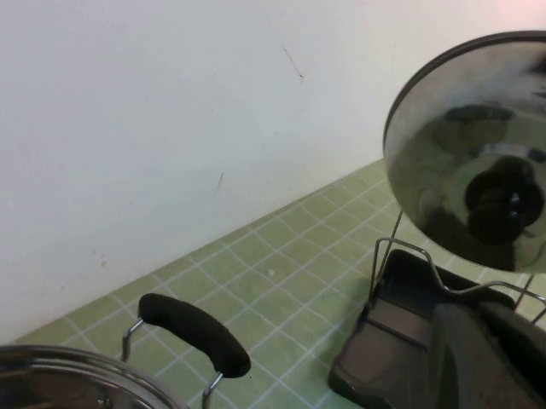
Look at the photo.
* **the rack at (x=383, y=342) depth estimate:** 52.6 centimetres.
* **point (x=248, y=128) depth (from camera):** 55.1 centimetres.
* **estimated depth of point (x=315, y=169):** 70.6 centimetres.
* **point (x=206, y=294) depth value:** 54.7 centimetres.
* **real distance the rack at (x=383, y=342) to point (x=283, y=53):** 31.3 centimetres.
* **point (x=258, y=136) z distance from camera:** 57.2 centimetres.
